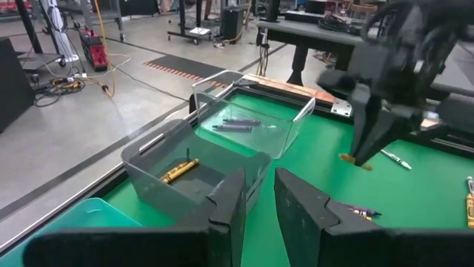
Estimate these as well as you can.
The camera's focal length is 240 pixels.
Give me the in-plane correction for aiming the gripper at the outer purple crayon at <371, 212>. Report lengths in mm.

right 205 mm; down 195 mm

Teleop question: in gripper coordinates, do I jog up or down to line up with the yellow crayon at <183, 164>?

down

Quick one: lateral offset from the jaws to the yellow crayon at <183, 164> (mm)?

left 113 mm

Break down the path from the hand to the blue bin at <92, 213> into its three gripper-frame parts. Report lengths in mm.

left 194 mm; down 139 mm; forward 150 mm

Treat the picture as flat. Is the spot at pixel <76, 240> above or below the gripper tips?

below

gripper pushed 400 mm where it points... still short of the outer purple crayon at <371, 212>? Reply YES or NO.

NO

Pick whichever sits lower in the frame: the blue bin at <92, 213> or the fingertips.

the blue bin at <92, 213>

